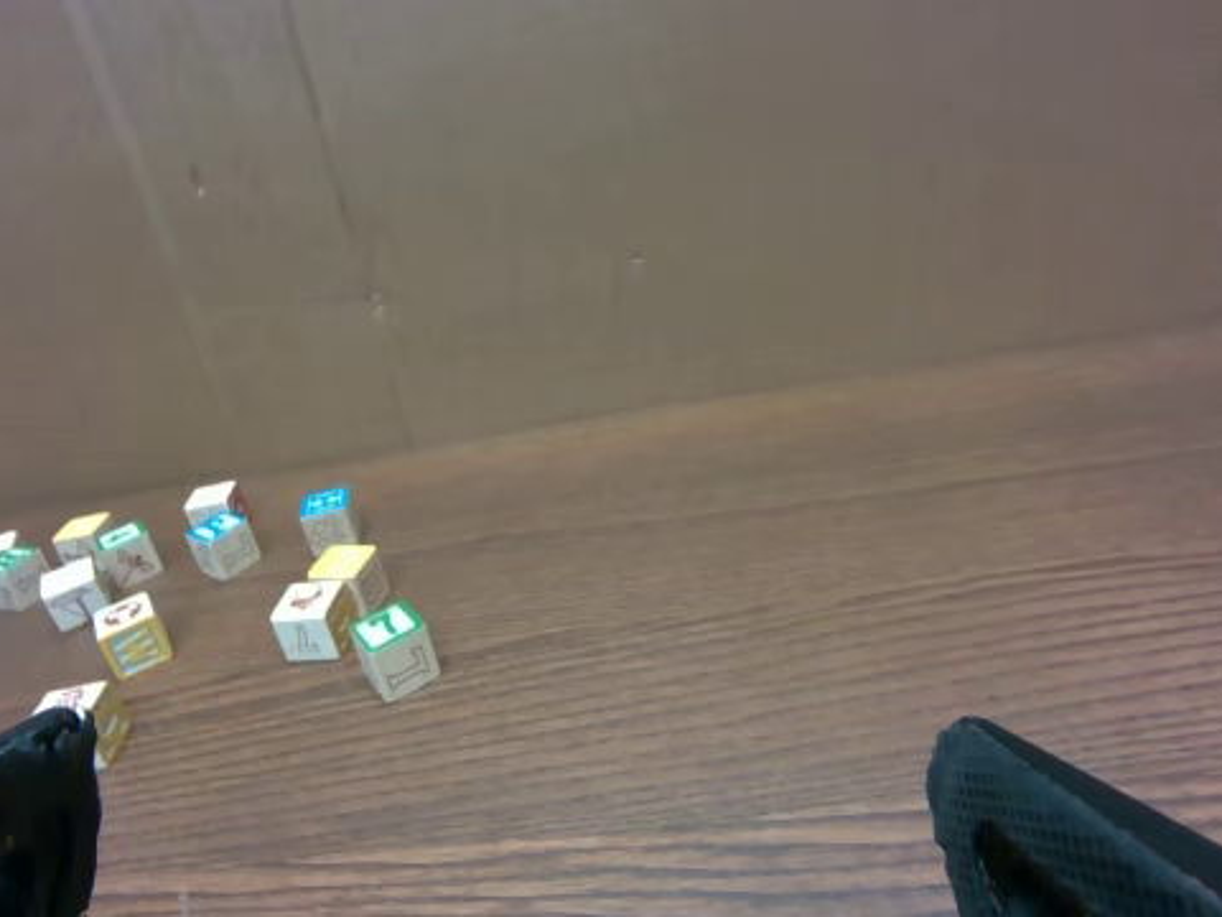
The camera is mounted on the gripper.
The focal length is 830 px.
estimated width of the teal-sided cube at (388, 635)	3.3 cm
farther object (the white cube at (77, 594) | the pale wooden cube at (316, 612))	the white cube
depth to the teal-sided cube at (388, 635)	38.3 cm
